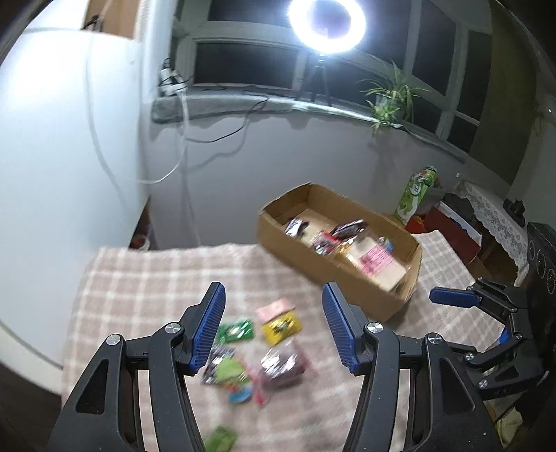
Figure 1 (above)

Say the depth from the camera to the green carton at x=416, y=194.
The green carton at x=416, y=194 sits about 84 centimeters away.

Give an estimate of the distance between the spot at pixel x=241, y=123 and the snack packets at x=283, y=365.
Looks like 62 centimeters.

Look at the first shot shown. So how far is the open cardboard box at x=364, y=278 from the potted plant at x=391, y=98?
Just about 69 centimeters.

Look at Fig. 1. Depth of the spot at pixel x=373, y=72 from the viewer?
Depth: 113 centimeters.

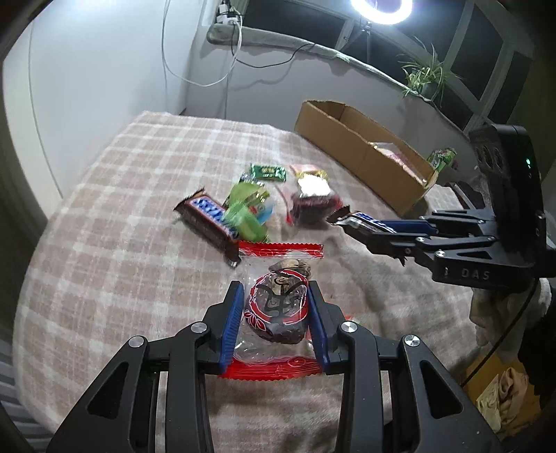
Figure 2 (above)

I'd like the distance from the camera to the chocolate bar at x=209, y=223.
Around 17 centimeters.

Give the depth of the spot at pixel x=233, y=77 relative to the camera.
Somewhere near 58 centimeters.

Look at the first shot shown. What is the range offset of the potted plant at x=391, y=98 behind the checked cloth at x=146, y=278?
by 30 centimeters

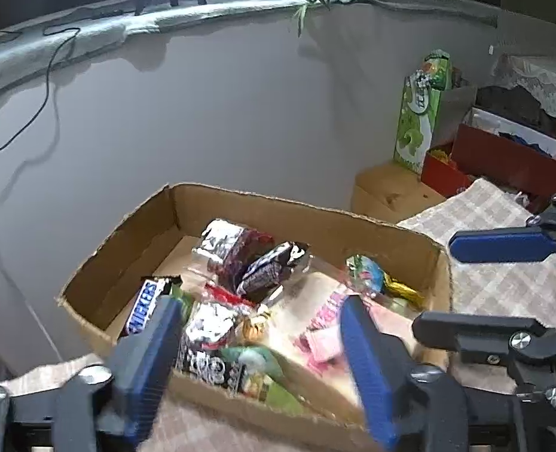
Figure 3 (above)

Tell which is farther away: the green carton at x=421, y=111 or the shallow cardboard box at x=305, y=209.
Farther: the green carton

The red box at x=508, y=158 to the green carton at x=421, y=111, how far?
It comes to 25 centimeters.

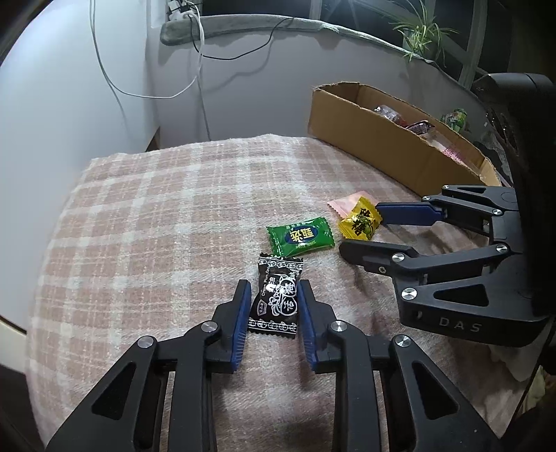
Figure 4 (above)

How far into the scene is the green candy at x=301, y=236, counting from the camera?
Estimated at 15 centimeters.

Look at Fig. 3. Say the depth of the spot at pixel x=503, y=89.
97 centimeters.

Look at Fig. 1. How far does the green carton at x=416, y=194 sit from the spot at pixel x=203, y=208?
My estimate is 93 centimeters.

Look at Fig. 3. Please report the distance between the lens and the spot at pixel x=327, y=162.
That's 85 centimeters.

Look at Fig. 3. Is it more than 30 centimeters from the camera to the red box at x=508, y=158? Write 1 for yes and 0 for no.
1

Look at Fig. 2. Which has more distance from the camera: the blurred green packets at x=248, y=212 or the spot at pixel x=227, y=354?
The blurred green packets at x=248, y=212 sit farther back.

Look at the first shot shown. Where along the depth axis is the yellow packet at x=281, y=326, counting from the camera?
I'd estimate 24 centimeters.

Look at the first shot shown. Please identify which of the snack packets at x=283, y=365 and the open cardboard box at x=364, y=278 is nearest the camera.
Going with the snack packets.

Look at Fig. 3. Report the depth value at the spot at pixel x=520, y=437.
The depth is 5 centimeters.

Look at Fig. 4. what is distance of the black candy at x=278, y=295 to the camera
It's roughly 12 centimeters from the lens.

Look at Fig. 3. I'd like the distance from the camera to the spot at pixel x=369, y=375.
Depth: 8 centimeters.

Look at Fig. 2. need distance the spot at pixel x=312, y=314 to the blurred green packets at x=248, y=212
Best guess: 11 centimeters.

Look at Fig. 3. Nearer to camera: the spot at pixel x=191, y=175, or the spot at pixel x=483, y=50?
The spot at pixel x=191, y=175 is closer.

